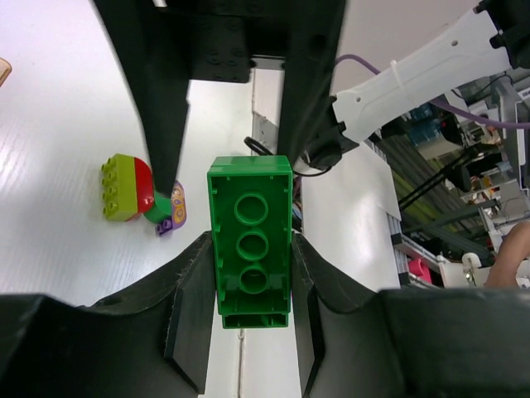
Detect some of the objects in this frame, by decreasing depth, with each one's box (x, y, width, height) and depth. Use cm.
- red toy block: [408, 259, 23, 25], 90.8 cm
- purple toy block: [156, 218, 17, 18], 35.7 cm

